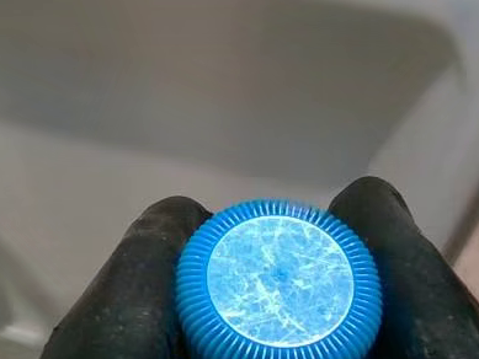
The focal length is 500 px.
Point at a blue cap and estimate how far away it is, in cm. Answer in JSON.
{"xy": [277, 288], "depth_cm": 6.9}
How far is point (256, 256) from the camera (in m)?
0.072
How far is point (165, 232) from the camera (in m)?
0.077
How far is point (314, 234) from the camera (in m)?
0.075
